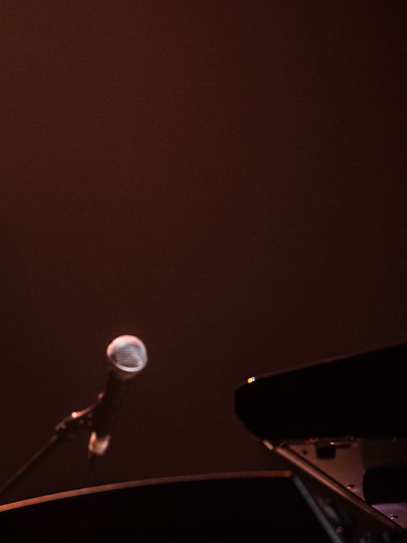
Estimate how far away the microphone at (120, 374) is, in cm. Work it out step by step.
Opposite edges: (128, 334), (102, 455)
Actual span parallel to the image plane ≈ 14.9 cm
Apparent span = sqrt((128 - 102)^2 + (455 - 334)^2) = 124 px
Focal length ≈ 4700 px
Distance from the camera = focal length * actual span / apparent span = 4700 * 14.9 / 124 = 564.8 cm
